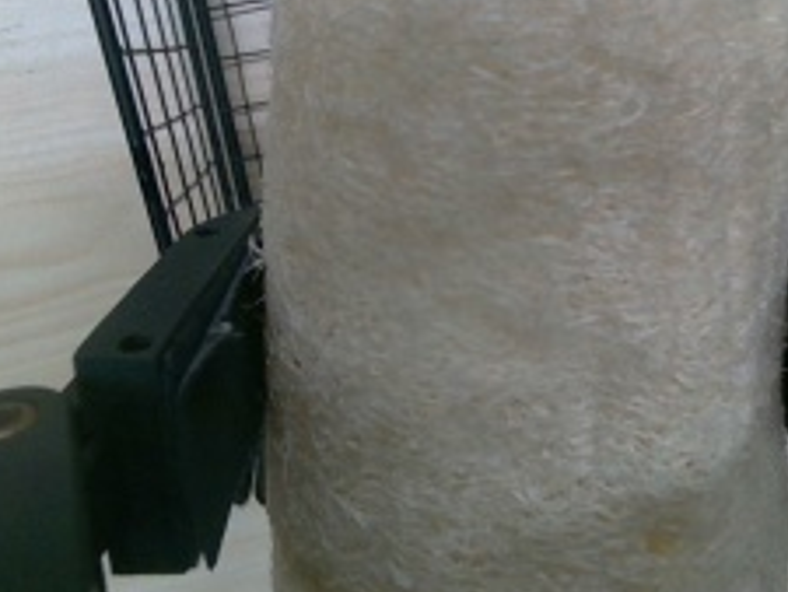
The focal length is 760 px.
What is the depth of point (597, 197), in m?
0.071
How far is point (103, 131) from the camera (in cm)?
19.7
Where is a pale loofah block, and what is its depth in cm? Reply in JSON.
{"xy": [534, 141], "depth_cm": 7.0}
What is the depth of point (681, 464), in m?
0.074
